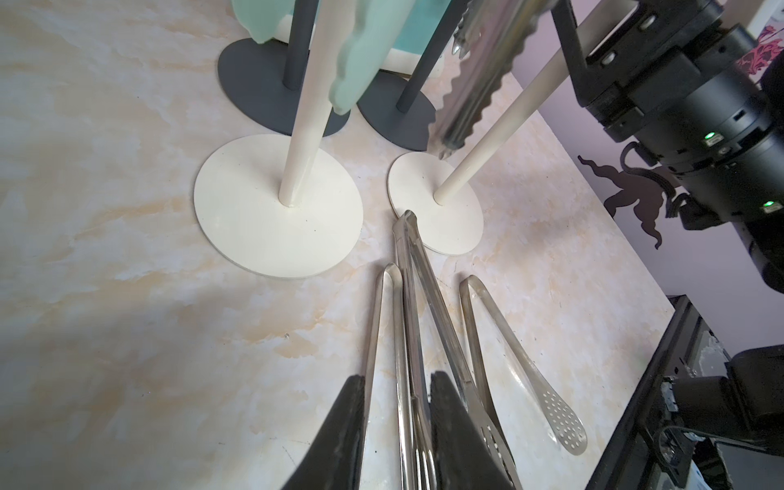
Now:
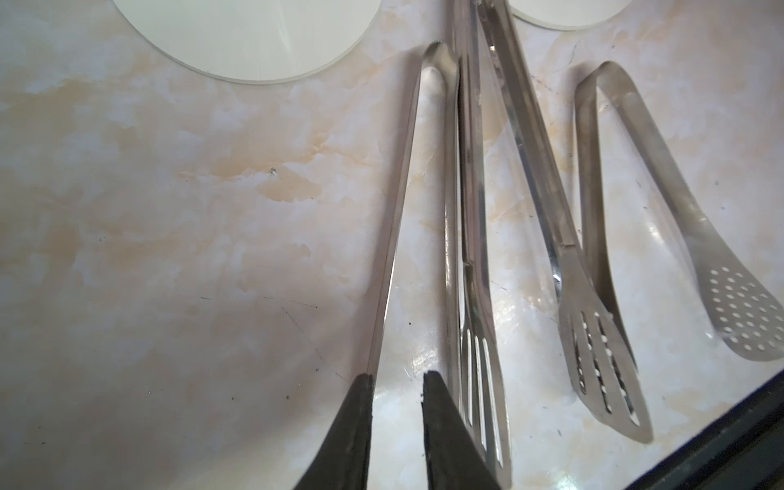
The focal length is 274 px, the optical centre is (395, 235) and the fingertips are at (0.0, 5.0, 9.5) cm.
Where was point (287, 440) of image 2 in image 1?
out of view
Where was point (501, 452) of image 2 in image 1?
out of view
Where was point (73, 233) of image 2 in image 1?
[120, 390]
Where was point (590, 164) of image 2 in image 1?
[471, 330]
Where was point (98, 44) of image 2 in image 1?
[180, 249]
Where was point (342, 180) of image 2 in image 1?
[332, 341]
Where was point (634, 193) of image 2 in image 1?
[497, 346]
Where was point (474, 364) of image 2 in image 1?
[423, 476]
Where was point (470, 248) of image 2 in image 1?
[415, 386]
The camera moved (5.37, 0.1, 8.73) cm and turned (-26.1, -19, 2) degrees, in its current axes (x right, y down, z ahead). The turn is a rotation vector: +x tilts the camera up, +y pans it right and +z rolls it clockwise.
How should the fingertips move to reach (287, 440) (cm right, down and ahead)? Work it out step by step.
Match in image 1: out of view, so can't triangulate
Estimated depth ≈ 13.0 cm
Right of the camera ≈ -5.1 cm
Down from the camera ≈ 9.2 cm
From the fingertips = (right, down, depth) - fingertips = (-5.1, 9.2, 13.0) - (0.0, 5.0, 9.5) = (-5.1, 4.2, 3.5) cm
Between the fingers? no
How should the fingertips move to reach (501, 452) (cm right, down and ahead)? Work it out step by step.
Match in image 1: out of view, so can't triangulate
Estimated depth ≈ 14.0 cm
Right of the camera ≈ 5.4 cm
Down from the camera ≈ 10.4 cm
From the fingertips = (right, down, depth) - fingertips = (5.4, 10.4, 14.0) - (0.0, 5.0, 9.5) = (5.4, 5.4, 4.5) cm
Between the fingers? no
